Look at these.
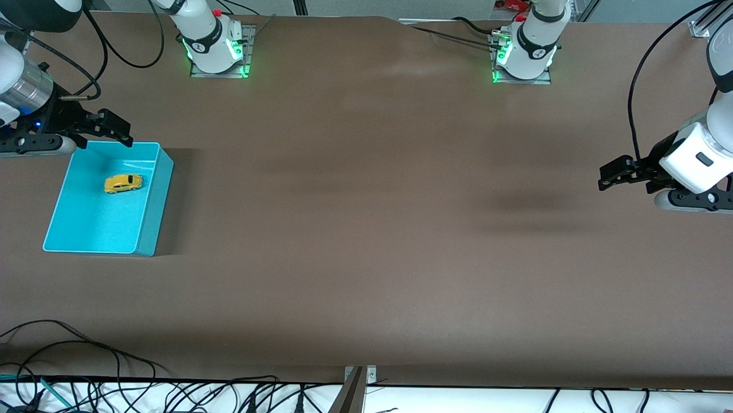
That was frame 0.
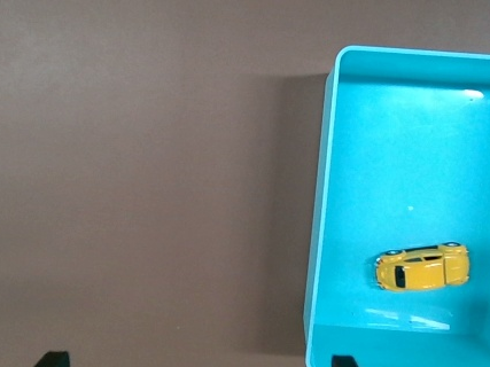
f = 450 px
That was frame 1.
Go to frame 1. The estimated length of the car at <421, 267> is 105 millimeters.
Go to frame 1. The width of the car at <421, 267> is 46 millimeters.
